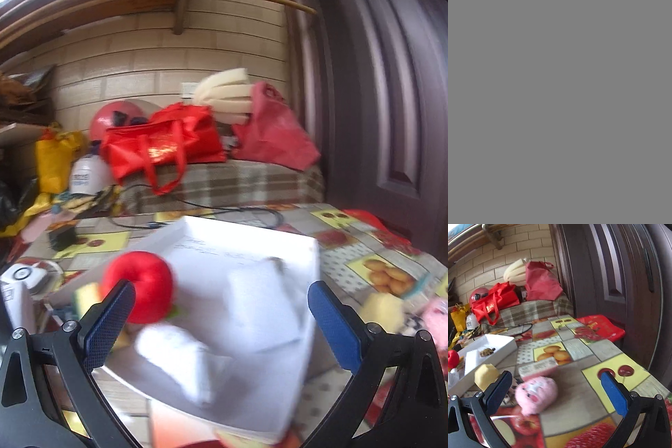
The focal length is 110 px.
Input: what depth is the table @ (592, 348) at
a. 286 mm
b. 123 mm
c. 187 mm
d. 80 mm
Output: a
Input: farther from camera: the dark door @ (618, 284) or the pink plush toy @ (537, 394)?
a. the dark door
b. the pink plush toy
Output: a
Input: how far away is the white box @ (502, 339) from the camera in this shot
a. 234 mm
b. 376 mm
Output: b
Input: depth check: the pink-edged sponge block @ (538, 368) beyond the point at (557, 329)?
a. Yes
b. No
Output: b
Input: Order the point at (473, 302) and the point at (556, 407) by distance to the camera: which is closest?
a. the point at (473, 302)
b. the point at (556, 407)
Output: b
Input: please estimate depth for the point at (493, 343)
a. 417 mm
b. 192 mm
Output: a
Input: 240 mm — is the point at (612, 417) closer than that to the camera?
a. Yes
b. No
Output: a
